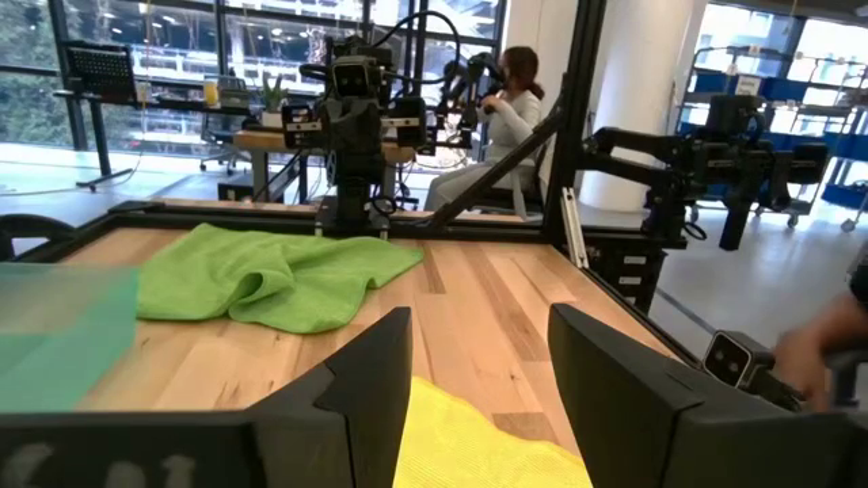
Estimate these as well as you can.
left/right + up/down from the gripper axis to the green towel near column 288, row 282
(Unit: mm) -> left 178 millimetres; down 146 millimetres
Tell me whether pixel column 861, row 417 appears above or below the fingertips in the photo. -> below
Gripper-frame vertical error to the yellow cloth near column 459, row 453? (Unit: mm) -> down 188 millimetres
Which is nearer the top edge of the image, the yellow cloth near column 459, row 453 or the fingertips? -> the fingertips
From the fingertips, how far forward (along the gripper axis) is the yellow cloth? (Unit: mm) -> approximately 146 millimetres
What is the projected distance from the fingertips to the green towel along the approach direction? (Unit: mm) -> approximately 349 millimetres
